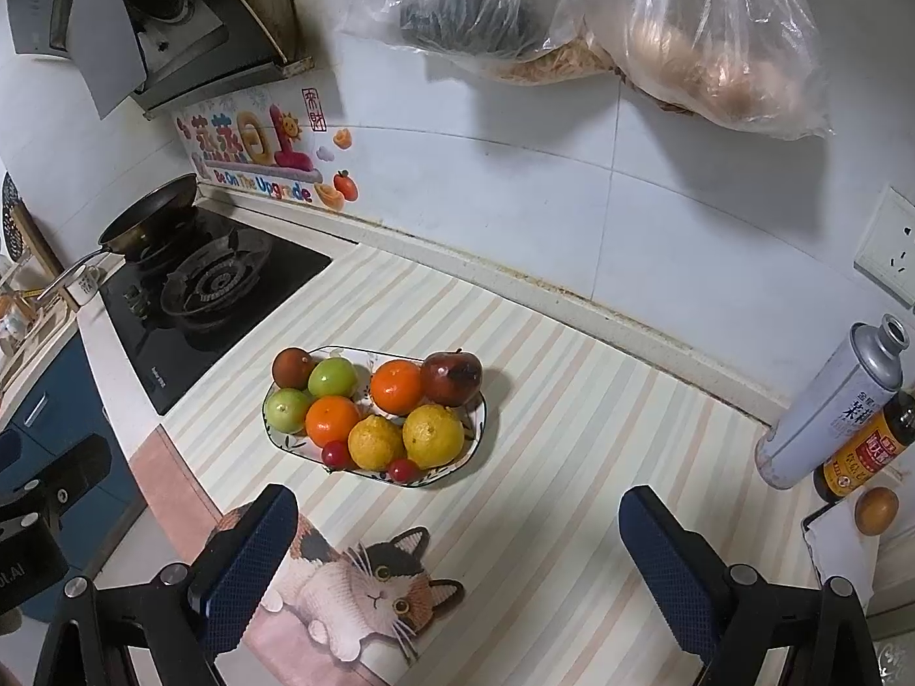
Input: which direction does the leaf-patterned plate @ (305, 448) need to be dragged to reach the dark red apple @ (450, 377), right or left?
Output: Right
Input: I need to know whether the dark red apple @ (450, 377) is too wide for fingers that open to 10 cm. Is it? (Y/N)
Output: N
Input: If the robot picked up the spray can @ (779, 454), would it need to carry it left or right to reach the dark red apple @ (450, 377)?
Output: Left
